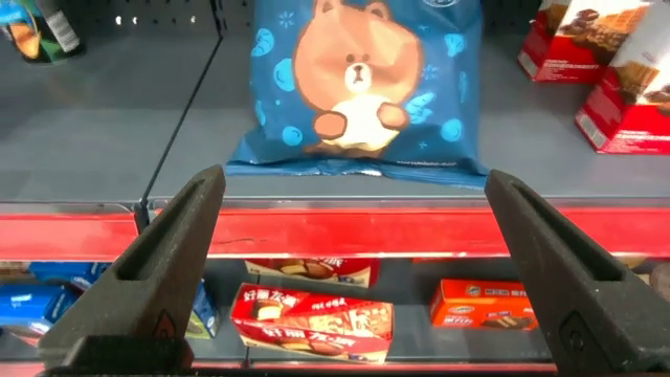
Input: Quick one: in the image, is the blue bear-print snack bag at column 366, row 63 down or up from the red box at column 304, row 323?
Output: up
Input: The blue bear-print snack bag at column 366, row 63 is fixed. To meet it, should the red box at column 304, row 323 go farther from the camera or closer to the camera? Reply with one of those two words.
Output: closer
